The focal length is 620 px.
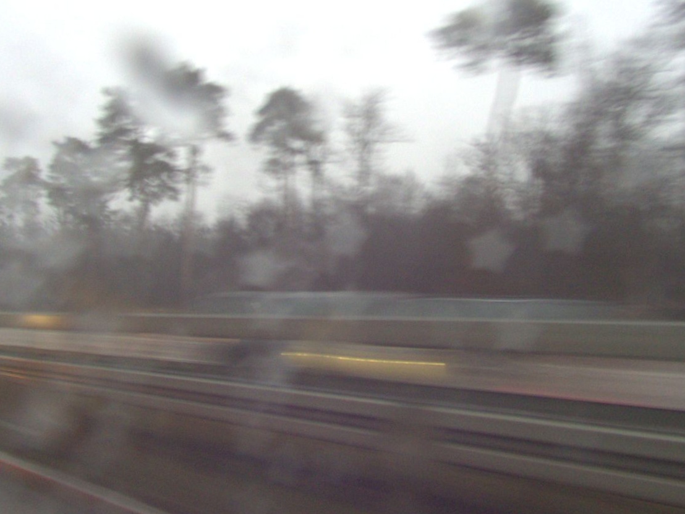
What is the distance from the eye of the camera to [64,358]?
308 inches

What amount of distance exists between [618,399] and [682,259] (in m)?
25.2

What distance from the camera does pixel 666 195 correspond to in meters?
27.7

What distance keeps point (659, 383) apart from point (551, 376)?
0.52 metres

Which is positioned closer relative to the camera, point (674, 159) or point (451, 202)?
point (674, 159)

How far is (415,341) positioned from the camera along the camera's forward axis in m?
3.95

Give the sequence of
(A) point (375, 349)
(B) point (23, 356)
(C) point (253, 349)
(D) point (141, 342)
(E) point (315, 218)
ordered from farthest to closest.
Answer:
(E) point (315, 218) > (B) point (23, 356) > (D) point (141, 342) > (C) point (253, 349) > (A) point (375, 349)

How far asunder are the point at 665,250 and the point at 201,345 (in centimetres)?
2489

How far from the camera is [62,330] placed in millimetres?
32162

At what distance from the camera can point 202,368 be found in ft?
41.7

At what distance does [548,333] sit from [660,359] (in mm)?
555

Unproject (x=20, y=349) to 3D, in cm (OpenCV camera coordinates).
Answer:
(-467, 130, 862)

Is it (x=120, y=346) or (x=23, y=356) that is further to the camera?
(x=23, y=356)

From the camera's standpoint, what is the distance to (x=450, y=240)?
1278 inches

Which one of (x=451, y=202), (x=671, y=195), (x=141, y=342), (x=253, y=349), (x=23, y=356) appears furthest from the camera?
(x=451, y=202)

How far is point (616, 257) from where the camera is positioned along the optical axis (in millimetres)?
26278

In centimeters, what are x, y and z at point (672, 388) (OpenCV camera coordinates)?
(173, 67, 332)

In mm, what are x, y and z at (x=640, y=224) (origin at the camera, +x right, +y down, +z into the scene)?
(13730, -1421, 29501)

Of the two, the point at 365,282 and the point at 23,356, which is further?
the point at 23,356

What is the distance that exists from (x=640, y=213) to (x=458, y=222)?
834cm

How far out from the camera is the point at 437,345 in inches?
150

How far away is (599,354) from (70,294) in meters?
59.9

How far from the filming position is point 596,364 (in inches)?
130
